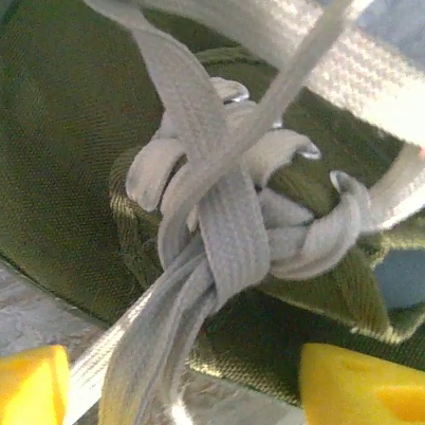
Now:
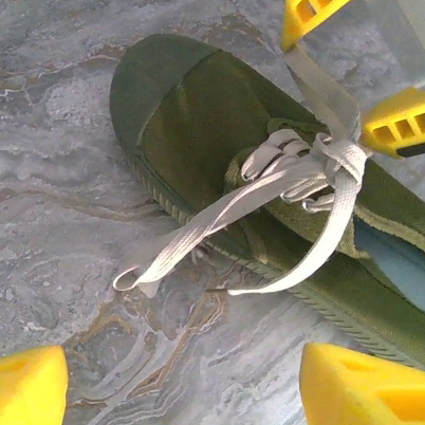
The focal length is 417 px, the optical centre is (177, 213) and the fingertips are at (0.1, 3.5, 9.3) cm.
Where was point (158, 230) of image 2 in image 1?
[51, 315]
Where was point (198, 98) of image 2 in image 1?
[29, 65]
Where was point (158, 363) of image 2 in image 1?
out of view
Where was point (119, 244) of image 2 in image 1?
out of view
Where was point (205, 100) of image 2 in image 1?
[43, 66]
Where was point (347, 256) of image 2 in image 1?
[378, 341]
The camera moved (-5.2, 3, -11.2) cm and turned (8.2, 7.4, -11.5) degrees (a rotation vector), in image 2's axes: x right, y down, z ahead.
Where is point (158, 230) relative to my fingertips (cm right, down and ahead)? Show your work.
Match in image 1: (51, 315)
Lens distortion: small
Corrected for the turn = (51, 315) rotated by (-8.2, -7.4, 11.5) degrees = (-44, 352)
Parallax in x = -44 - 158 = -202 px
Pixels from centre = -44 - 177 = -221 px
Depth = (focal length * move right - pixels from centre * move ahead) / parallax = (417 * (-5.2) - (-221) * (-11.2)) / (-202) = (-2168.4 - 2475.2) / (-202) = -4643.6 / (-202) = 23.0 cm
Right of the camera = (x - centre x) * depth / focal length = (158 - 177) * 23.0 / 417 = -1.0 cm
Down from the camera = (y - centre y) * depth / focal length = (230 - 213) * 23.0 / 417 = 0.9 cm
Offset = (right, down, depth) - fingertips = (-1.0, 0.9, 23.0) - (0.1, 3.5, 9.3) = (-1.1, -2.6, 13.7) cm
Between the fingers? no
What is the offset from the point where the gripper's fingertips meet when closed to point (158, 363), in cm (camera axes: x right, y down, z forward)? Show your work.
Match in image 1: out of view, so can't triangulate
Depth: about 20.5 cm
Right of the camera = (x - centre x) * depth / focal length = (158 - 177) * 20.5 / 417 = -0.9 cm
Down from the camera = (y - centre y) * depth / focal length = (363 - 213) * 20.5 / 417 = 7.4 cm
Offset = (right, down, depth) - fingertips = (-0.9, 7.4, 20.5) - (0.1, 3.5, 9.3) = (-1.0, 3.9, 11.2) cm
Between the fingers? no
